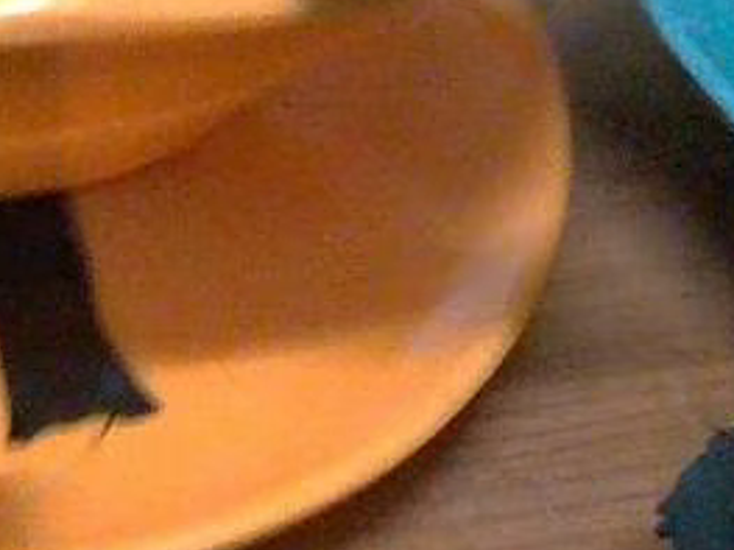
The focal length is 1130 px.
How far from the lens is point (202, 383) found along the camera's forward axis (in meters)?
0.132

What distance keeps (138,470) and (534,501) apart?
0.047m

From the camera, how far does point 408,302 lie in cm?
14.5

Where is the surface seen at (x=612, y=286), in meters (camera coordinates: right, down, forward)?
(0.034, 0.002, 0.163)

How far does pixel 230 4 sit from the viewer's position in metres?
0.084

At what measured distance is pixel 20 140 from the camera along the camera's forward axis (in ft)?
0.383

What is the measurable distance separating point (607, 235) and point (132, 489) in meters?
0.085

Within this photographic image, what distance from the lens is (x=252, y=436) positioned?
12.6 centimetres

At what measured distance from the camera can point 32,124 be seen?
0.369 feet

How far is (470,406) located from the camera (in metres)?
0.144

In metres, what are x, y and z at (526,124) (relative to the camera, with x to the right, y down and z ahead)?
(0.023, -0.022, 0.170)

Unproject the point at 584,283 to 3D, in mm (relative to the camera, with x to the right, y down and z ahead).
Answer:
(30, 2, 163)

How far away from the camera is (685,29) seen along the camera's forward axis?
16.3cm

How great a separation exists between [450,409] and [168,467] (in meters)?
0.033

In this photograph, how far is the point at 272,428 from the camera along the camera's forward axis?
0.127m
